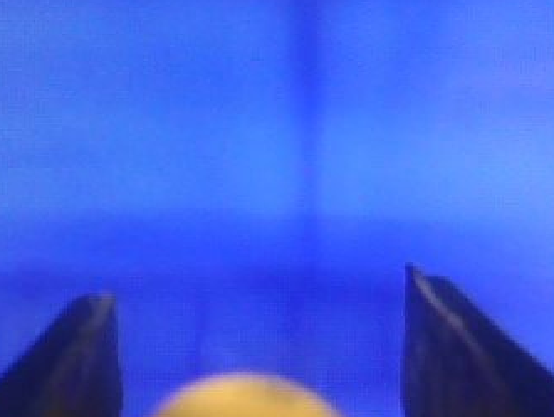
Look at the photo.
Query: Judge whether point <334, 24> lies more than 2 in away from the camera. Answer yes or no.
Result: Yes.
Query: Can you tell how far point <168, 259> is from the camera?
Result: Roughly 6 in from the viewpoint.
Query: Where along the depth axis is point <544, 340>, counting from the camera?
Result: Point <544, 340> sits about 7 in away.
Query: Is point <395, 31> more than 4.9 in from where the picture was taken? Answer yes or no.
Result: No.
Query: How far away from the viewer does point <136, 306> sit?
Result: 7 in from the camera.
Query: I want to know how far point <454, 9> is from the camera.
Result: Roughly 4 in from the viewpoint.
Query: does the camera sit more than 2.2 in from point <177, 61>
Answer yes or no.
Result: Yes.
